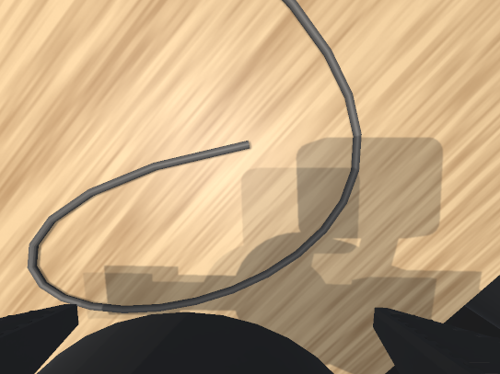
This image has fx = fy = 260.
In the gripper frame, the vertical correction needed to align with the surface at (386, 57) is 10.4cm up.
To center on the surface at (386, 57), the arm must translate right.
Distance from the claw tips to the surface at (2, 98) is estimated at 14.4cm.
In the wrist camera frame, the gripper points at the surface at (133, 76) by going up.
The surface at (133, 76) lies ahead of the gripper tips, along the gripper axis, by 4.0cm.
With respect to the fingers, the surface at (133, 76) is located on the left.
